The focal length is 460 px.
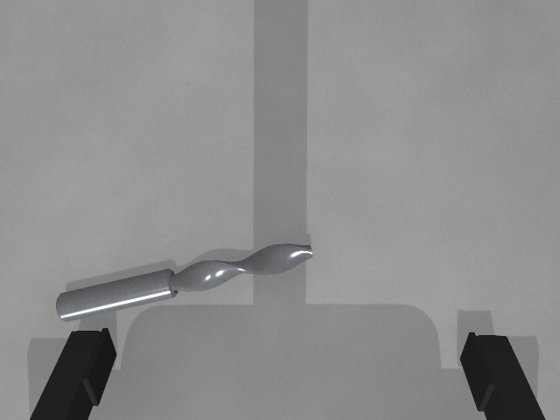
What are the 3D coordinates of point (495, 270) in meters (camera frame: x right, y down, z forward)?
(0.066, 0.019, 0.143)

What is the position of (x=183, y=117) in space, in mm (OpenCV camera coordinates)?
(-30, -28, 143)

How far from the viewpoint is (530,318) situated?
143 mm

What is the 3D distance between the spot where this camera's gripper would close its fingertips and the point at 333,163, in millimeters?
56

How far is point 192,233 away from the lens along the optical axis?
14.2 centimetres

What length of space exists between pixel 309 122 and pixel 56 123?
78mm

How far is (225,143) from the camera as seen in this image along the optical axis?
0.468ft

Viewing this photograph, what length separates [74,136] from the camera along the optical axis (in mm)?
143

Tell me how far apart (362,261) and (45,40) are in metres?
0.119

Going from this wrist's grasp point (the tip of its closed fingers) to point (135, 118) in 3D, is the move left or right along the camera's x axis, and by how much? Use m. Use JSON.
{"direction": "left", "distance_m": 0.047}

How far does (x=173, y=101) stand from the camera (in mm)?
143

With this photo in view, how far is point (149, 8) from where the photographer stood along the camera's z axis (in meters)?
0.143

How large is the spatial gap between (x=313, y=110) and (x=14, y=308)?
0.110 metres

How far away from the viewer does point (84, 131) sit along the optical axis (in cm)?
14.3

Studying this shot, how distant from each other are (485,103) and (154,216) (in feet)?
0.354

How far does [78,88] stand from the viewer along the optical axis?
143mm

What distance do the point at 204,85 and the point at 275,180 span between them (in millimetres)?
37

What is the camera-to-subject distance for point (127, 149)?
0.143 metres

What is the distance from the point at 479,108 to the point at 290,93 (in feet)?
0.191

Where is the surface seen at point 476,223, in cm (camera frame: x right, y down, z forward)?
(6.1, 0.4, 14.3)

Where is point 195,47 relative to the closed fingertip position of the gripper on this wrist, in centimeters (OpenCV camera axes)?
(-2.8, -8.9, 0.6)
